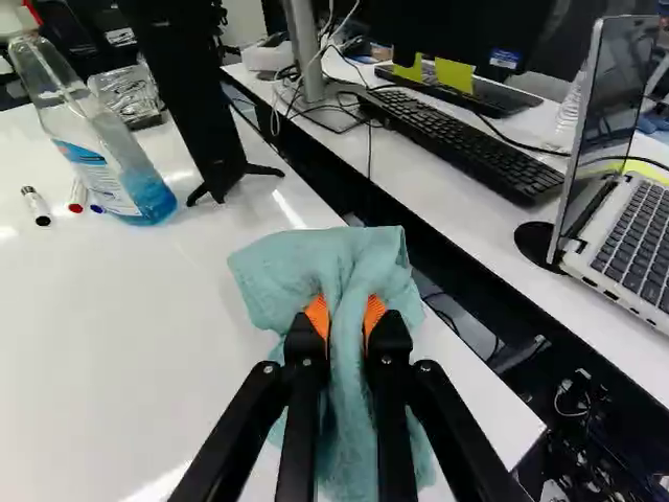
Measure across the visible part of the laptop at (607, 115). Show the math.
Real size ≈ 24.5 cm
Edge pixels: (607, 18), (607, 297)
Size in the image = 297 - 18 = 279 px
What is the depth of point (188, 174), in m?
0.428
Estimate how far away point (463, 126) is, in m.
0.482
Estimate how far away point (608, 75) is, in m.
0.207
